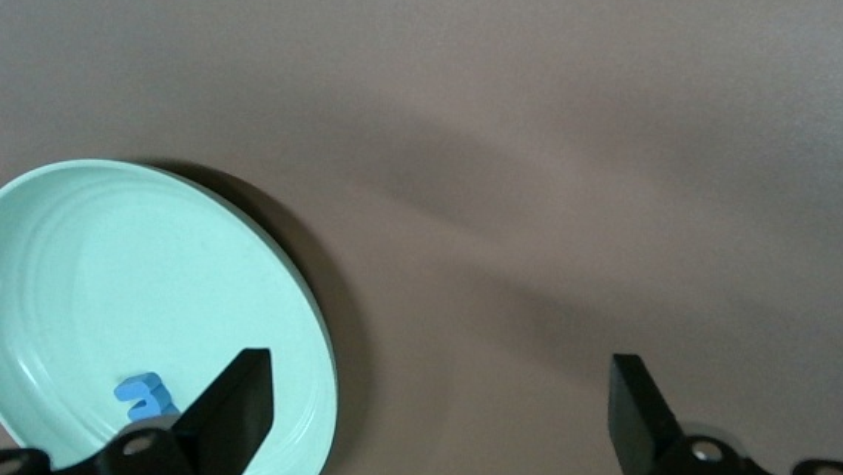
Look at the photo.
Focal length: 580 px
Tool tip moves 7.2 cm along its heading. Still short of the mint-green plate at (136, 273) afterwards? (Y/N) Y
How far to the left or right of where the gripper is pointing is the mint-green plate at (136, 273) (cm)? 16.1 cm left
